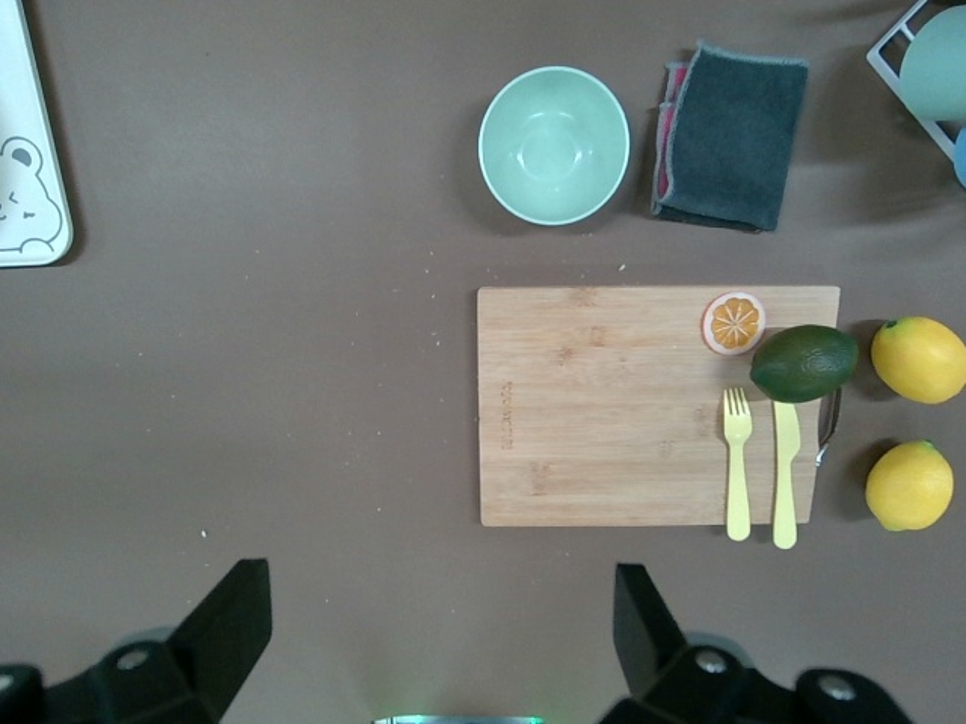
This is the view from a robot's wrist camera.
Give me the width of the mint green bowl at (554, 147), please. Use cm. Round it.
Around 12 centimeters

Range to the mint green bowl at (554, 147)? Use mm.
Around 501 millimeters

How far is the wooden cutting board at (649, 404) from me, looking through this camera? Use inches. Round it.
Around 22 inches

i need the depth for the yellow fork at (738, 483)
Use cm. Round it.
Around 57 centimeters

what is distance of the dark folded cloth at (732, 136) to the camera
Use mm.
Around 492 millimeters

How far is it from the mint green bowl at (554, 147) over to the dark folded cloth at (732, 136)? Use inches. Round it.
Around 6 inches

